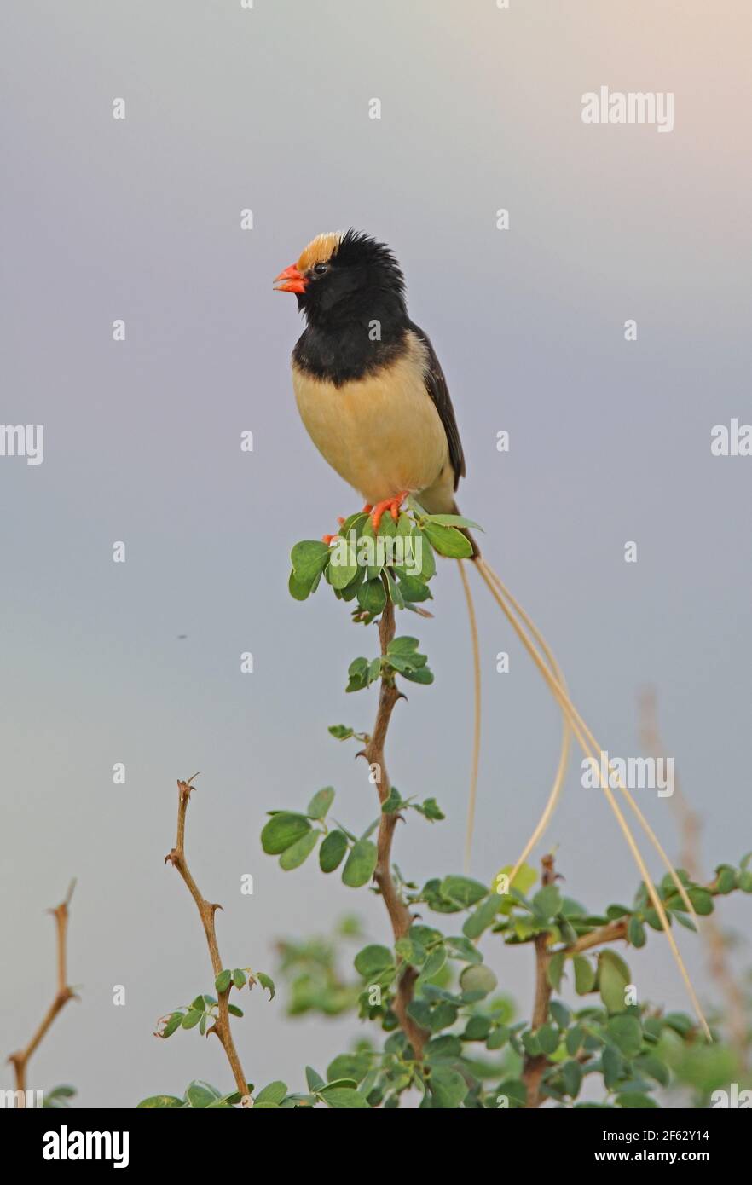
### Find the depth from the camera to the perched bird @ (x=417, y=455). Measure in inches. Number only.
21.2

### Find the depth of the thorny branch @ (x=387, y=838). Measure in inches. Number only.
15.8

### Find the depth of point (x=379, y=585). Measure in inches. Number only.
16.2

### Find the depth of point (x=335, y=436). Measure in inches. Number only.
20.9

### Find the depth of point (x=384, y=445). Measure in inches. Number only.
20.8

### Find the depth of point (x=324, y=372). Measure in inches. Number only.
20.8

